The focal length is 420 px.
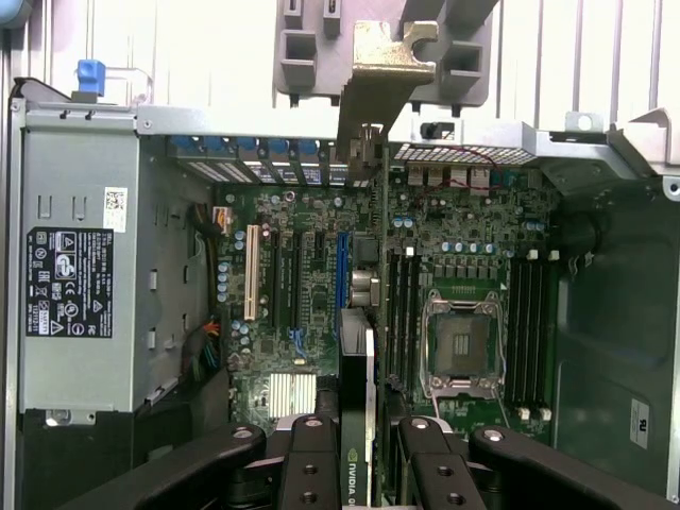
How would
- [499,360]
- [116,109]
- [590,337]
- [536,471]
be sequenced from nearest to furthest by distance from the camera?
[536,471]
[116,109]
[590,337]
[499,360]

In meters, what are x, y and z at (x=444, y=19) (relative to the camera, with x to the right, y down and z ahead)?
(0.103, -0.233, 0.402)

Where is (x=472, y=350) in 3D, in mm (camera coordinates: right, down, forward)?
(125, 85, 392)

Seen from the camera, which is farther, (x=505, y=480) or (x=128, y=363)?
(x=128, y=363)

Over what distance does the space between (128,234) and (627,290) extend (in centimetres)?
33.8

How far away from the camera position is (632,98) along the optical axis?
415mm

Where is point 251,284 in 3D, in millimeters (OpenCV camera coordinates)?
(-79, 22, 379)

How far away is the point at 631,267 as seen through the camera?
0.294 meters

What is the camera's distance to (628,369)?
0.296 metres

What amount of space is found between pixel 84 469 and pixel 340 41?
39.9cm

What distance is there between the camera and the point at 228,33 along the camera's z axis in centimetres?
40.3

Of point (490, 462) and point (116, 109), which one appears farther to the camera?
point (116, 109)

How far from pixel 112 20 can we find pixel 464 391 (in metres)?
0.489

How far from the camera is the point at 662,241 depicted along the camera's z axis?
0.862ft

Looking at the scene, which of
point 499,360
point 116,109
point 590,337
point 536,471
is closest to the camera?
point 536,471

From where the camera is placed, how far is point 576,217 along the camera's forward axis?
366mm

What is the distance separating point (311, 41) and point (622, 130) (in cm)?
25.6

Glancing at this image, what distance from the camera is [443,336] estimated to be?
1.285ft

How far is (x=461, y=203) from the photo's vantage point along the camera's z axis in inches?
15.39

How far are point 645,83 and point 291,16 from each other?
1.168 ft

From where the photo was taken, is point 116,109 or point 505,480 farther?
point 116,109

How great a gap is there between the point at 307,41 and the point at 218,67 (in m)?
0.096

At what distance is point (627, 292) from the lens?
0.299 metres
